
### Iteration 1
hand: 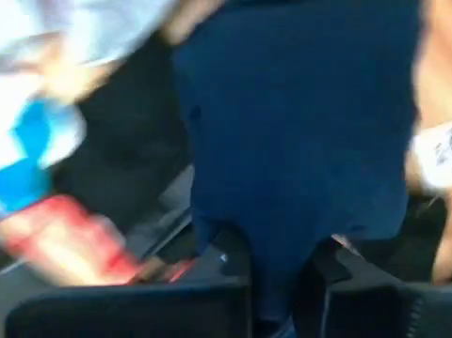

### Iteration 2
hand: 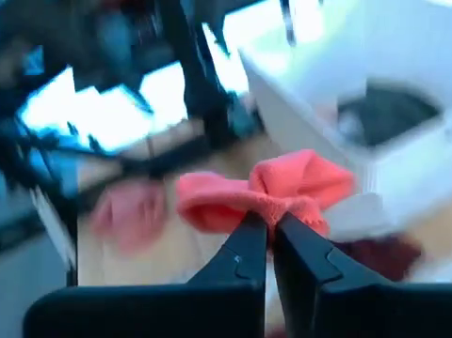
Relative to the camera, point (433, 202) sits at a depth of 421 mm.
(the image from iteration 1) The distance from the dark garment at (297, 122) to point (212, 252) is 47 mm.
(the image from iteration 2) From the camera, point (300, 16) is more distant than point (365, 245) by 138 mm.
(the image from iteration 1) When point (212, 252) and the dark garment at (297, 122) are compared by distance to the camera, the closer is point (212, 252).
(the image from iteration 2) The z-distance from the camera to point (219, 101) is 596 mm.
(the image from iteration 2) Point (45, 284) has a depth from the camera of 577 mm.
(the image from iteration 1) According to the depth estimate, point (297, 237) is 76 mm from the camera.
